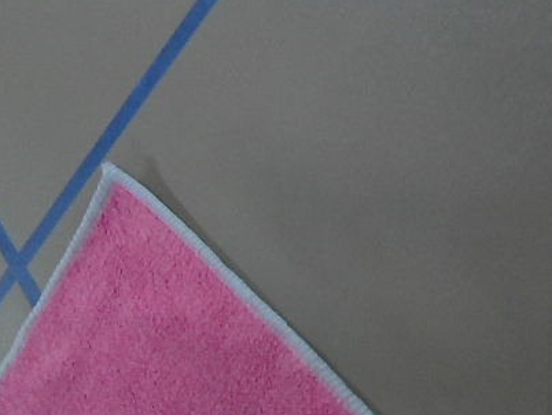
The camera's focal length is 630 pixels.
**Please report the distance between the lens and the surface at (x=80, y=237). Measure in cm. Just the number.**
32.7

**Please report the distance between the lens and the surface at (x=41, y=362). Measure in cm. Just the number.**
33.6

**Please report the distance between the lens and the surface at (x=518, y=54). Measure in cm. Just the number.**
21.6

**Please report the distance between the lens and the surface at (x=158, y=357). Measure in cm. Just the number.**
29.4

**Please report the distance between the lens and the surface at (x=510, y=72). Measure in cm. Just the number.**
21.7

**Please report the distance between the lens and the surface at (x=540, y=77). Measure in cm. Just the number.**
21.1

